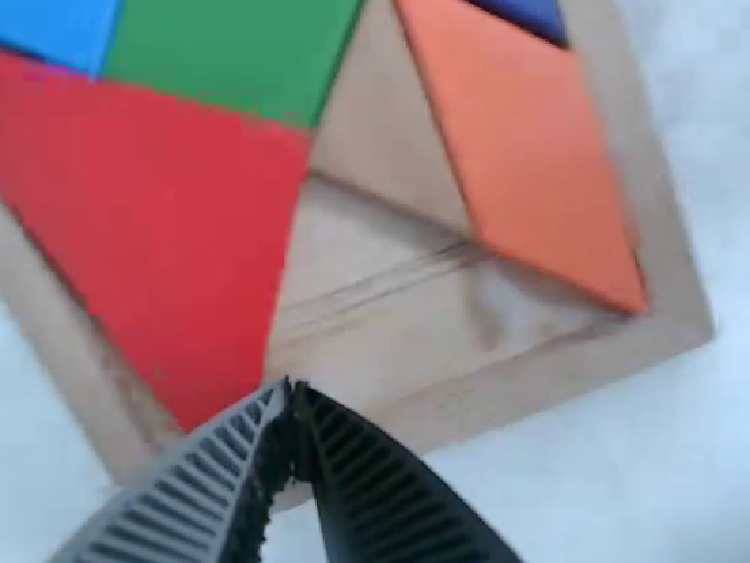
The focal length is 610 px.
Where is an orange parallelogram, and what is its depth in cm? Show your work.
Pixel: (526, 155)
Edges: (452, 162), (595, 113)
Size in the image = sqrt((595 - 452)**2 + (162 - 113)**2) = 151 px
Real size ~ 2.6 cm
Distance = focal length * real size / size in the image = 610 * 2.6 / 151 = 10.5 cm
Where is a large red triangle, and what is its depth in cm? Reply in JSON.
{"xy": [165, 225], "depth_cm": 11.3}
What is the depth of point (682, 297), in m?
0.114
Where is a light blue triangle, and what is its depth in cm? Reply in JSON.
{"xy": [36, 7], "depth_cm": 9.9}
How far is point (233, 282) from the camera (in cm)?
11.6
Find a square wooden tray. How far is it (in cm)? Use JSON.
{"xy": [669, 321], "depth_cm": 11.6}
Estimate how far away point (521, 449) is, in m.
0.128
